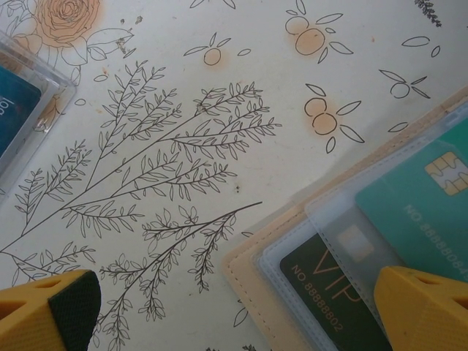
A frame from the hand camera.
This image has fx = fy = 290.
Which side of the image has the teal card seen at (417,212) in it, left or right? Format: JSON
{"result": "right"}

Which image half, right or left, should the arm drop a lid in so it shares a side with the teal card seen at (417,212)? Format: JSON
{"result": "right"}

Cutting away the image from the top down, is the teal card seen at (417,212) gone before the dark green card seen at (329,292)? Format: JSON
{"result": "yes"}

